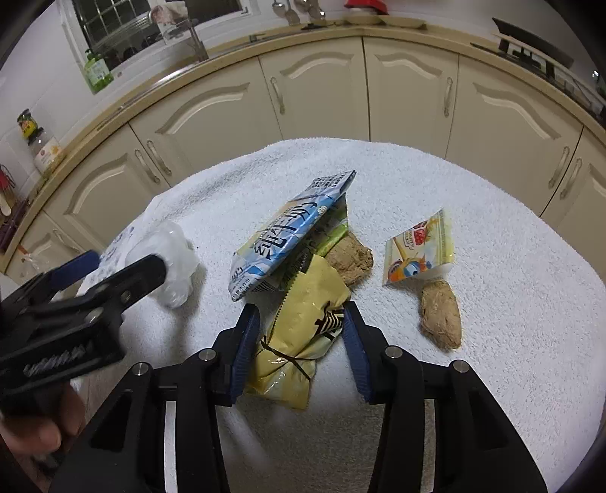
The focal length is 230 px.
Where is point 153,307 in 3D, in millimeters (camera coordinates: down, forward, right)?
(45, 150, -110)

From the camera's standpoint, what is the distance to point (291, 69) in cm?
58.4

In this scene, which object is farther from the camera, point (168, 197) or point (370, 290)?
point (168, 197)

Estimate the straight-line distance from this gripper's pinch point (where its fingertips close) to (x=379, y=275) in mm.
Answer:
51

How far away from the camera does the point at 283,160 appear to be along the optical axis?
0.202 m

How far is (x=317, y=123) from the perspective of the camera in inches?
30.65

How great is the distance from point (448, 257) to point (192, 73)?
2.312 ft

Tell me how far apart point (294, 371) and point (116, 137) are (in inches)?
28.81

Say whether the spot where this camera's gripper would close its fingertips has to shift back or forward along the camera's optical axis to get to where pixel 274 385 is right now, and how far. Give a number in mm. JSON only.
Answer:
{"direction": "back", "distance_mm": 42}

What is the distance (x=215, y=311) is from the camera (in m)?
0.138

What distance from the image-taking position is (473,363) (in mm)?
87

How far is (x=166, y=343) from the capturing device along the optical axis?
0.131m

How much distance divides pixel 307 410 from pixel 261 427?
27mm

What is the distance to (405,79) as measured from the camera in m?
0.579

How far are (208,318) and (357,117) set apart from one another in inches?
37.97

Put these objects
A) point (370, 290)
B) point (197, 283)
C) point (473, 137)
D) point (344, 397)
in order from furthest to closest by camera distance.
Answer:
point (473, 137) → point (197, 283) → point (370, 290) → point (344, 397)

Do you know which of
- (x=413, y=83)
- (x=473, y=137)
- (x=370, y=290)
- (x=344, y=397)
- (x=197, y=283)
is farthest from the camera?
(x=413, y=83)

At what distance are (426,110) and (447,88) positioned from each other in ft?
0.427

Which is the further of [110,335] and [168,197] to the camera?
[168,197]

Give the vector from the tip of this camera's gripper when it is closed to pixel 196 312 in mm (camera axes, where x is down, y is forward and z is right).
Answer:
(5, 11, -68)

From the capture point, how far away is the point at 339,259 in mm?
116

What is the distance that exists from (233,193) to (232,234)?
44 mm

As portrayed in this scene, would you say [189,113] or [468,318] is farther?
[189,113]

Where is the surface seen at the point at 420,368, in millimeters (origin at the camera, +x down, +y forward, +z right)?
(40, 63, 41)

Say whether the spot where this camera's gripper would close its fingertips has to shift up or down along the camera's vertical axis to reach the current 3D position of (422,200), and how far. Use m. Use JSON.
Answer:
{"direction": "up", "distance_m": 0.073}

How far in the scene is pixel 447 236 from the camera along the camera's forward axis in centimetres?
9.4

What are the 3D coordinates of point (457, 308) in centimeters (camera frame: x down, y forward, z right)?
(2.8, 9.0, 7.6)
